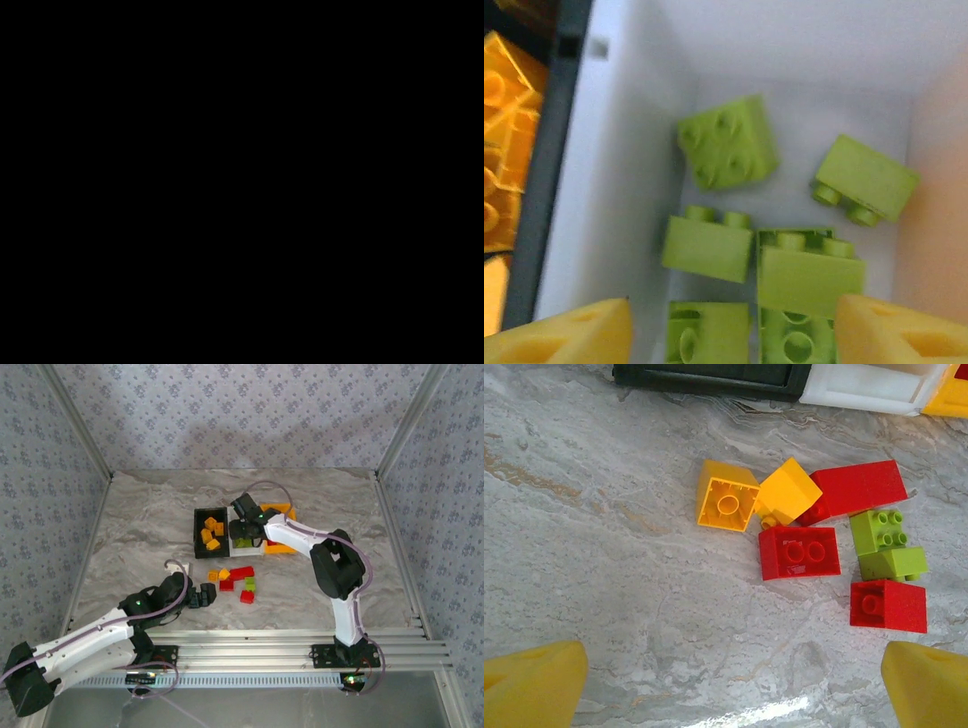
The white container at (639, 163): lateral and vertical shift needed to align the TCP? Left: 3.2 centimetres, up: 2.5 centimetres
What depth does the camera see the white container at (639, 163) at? About 12.2 centimetres
